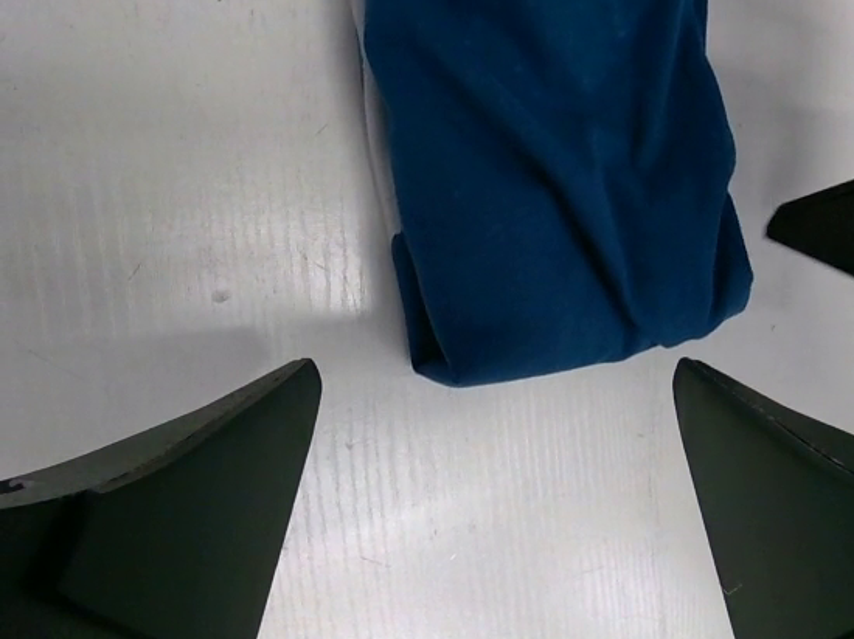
> In the photo, does the navy t-shirt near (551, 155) appear to the left of the hand? Format: JSON
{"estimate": false}
> Would a 9.9 cm advance of the TCP along its approach vector fall short of the navy t-shirt? Format: JSON
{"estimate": false}
